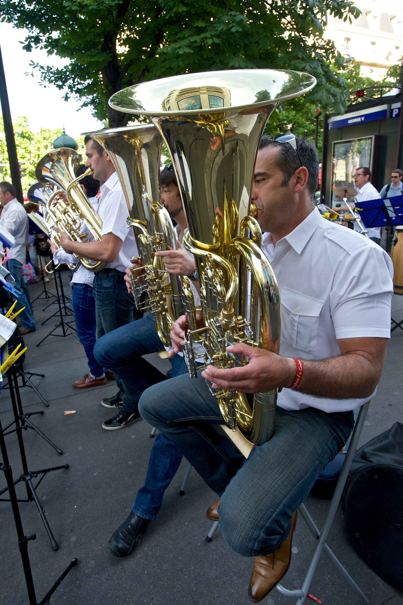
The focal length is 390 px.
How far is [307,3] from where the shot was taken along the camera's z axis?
441 centimetres

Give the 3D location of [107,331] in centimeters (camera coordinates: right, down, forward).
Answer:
(-71, 22, 292)

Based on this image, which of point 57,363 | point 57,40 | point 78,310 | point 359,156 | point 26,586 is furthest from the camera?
point 359,156

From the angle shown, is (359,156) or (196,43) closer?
(196,43)

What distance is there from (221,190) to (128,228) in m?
1.41

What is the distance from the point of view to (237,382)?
122 cm

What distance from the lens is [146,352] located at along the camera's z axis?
2.42 m

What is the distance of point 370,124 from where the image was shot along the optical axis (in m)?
11.9

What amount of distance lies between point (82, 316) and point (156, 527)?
1885mm

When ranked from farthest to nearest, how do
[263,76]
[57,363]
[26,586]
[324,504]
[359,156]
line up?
[359,156] > [57,363] > [324,504] > [26,586] > [263,76]

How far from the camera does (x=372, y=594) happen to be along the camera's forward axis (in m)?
1.63

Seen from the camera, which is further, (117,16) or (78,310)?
(117,16)

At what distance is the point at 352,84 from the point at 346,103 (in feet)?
51.2

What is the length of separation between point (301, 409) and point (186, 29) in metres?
4.67

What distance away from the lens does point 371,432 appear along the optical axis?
2705 millimetres

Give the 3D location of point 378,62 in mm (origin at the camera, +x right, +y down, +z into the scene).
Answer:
(22281, -30148, 48969)

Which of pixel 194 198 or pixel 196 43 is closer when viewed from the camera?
pixel 194 198

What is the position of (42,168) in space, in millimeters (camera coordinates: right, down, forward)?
(-1402, -1183, 3439)

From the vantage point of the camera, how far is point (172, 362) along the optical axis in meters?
2.31

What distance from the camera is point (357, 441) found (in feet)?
4.86

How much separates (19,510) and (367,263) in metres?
2.15

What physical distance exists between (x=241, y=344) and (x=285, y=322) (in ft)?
1.27

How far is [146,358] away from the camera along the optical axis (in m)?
4.32
